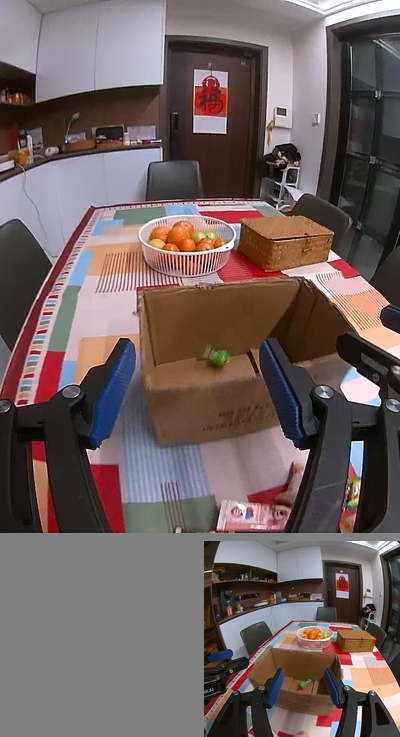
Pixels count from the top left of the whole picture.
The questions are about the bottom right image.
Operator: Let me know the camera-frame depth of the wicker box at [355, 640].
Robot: About 47.6 cm.
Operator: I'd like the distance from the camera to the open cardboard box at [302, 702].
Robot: About 17.4 cm.
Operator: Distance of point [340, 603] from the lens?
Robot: About 211.6 cm.
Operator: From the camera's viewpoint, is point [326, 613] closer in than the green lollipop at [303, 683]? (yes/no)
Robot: No.
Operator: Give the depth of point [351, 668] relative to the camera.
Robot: About 39.3 cm.
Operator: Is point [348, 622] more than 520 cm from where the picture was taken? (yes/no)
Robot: No.
